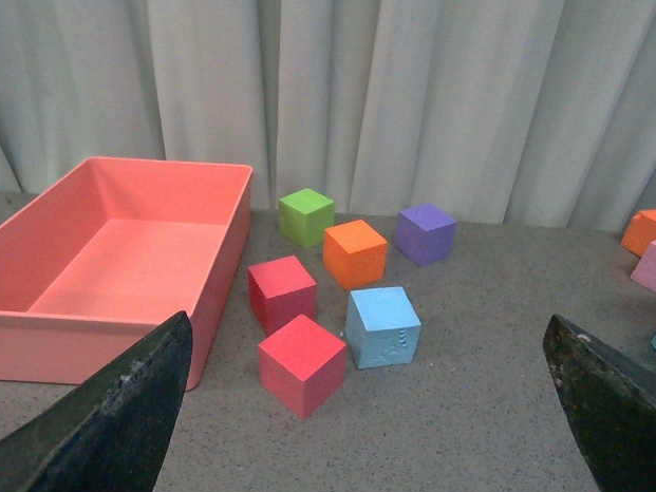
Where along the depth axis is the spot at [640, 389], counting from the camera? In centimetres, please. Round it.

Its depth is about 7 cm.

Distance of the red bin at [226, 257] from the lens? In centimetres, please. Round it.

Depth: 48 cm.

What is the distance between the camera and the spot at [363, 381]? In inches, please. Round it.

Depth: 17 in.

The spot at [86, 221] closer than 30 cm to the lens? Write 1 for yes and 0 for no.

0

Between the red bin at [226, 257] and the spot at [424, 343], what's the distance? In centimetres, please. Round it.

Around 25 cm, point to point.

